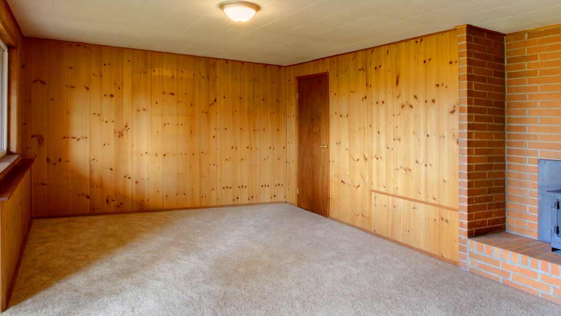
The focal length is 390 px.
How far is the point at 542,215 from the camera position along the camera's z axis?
144 inches

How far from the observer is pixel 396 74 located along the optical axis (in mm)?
4403

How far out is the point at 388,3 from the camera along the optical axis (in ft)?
9.99

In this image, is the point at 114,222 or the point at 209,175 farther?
the point at 209,175

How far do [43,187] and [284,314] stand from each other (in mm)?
3733

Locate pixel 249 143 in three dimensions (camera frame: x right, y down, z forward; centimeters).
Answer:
(-50, -24, 617)

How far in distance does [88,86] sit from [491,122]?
4.76m

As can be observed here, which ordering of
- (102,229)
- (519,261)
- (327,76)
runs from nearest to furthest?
1. (519,261)
2. (102,229)
3. (327,76)

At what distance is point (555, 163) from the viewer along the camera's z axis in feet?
11.8

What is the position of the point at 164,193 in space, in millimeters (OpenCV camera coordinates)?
(-1676, 509, 5532)

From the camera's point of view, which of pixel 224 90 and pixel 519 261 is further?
pixel 224 90

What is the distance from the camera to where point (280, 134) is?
6404 mm

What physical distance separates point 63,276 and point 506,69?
177 inches

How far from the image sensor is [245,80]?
6.06 meters

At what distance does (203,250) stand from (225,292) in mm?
1001

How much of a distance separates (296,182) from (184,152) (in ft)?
6.11

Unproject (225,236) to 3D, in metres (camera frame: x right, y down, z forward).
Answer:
(-0.63, 0.89, 4.46)

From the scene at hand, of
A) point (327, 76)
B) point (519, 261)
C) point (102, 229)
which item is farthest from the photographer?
point (327, 76)

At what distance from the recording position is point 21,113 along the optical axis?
457 cm

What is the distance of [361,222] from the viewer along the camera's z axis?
499 cm

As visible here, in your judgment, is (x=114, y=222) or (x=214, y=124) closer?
(x=114, y=222)

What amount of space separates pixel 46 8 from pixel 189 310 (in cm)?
287

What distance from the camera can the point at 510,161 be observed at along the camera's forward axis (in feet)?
12.9
